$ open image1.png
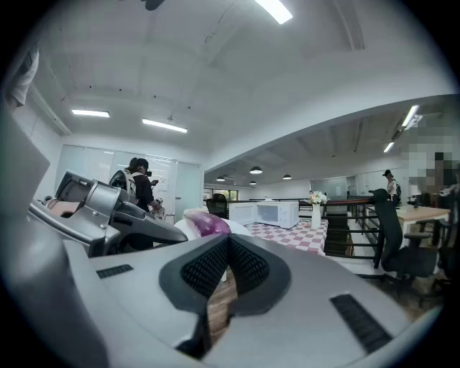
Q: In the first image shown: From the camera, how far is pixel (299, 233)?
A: It's about 2.6 feet away.
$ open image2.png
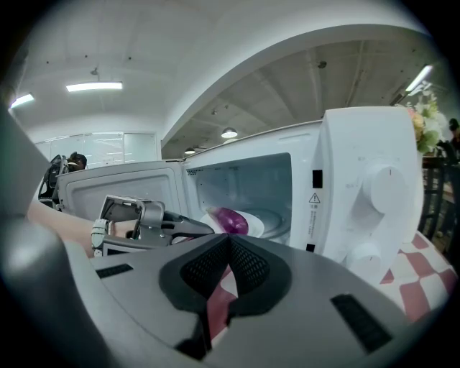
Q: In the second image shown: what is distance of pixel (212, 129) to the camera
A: 13.2 feet.
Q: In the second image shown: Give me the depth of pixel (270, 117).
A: It's roughly 11.9 feet from the lens.
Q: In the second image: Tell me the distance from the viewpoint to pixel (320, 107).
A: That's 8.3 feet.
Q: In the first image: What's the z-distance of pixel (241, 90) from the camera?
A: Roughly 7.4 feet from the viewpoint.
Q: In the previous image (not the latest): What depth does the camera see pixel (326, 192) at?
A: The camera is 14.1 feet from pixel (326, 192).
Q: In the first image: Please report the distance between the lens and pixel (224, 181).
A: Its depth is about 21.0 feet.
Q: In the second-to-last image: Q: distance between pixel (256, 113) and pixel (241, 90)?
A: Straight line: 2.5 feet.
